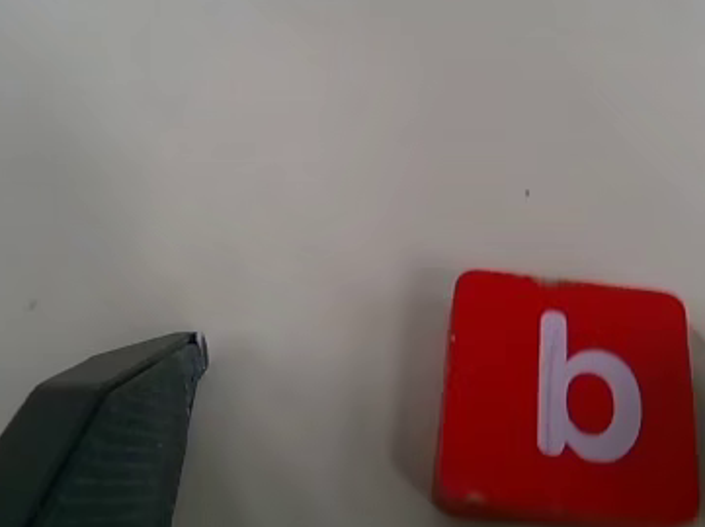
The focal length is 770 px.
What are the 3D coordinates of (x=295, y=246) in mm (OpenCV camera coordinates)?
(-9, -2, 123)

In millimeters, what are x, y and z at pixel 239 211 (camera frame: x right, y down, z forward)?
(-18, -8, 127)

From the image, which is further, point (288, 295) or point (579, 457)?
point (288, 295)

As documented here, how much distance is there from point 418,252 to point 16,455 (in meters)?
0.07

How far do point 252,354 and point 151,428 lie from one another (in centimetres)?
3.0

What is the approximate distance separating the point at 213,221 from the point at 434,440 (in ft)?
0.16

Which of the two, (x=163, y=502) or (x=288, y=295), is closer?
(x=163, y=502)

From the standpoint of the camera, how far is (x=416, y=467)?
10.4cm

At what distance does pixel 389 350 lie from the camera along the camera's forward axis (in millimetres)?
113

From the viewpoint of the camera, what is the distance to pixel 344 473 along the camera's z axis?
0.341 feet

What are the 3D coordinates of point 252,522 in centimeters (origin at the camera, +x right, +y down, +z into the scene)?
(-1.3, 3.4, 10.1)

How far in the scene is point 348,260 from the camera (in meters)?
0.12

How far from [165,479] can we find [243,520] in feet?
0.05

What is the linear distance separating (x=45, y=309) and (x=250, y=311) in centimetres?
3.0

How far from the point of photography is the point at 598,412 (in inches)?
3.75

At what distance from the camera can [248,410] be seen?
109mm

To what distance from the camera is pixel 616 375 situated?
98 mm

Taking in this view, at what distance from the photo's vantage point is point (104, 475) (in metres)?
0.07

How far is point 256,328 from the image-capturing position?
0.12 m

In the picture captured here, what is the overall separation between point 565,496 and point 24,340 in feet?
0.26
